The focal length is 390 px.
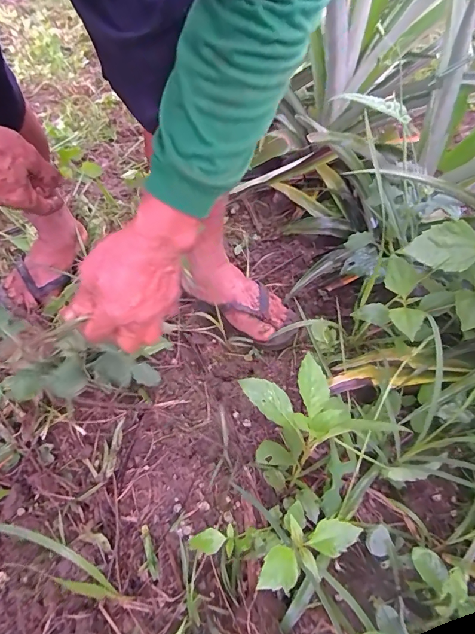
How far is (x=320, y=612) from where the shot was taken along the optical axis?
353mm

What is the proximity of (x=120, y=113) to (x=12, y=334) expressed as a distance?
1.304 meters

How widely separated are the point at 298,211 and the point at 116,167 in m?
0.573

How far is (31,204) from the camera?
1.502ft

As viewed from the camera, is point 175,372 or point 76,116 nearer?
point 175,372

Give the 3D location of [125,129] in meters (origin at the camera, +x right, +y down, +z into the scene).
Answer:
(-0.374, -0.625, 1.325)

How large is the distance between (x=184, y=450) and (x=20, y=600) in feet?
0.702

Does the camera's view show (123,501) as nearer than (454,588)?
No

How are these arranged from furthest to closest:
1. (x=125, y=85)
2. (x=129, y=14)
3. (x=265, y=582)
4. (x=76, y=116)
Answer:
(x=76, y=116)
(x=125, y=85)
(x=129, y=14)
(x=265, y=582)

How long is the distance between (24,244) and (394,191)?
2.373ft

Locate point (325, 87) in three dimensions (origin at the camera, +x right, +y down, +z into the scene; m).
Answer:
(0.192, -0.498, 0.871)

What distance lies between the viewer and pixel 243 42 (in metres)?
0.262

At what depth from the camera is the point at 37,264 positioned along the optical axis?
2.346ft

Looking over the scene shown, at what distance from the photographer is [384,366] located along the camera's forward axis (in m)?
0.469

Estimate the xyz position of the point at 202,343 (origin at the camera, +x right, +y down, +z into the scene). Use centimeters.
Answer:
(-5.8, 4.4, 64.7)

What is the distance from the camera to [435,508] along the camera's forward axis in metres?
0.421

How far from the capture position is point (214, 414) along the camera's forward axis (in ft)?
1.710

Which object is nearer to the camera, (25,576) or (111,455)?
(25,576)

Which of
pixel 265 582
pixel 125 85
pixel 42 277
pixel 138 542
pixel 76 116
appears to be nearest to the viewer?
pixel 265 582

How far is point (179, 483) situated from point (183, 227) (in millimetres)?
303

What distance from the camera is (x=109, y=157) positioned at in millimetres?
1148

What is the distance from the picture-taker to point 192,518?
0.435m

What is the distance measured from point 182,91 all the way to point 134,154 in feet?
3.337
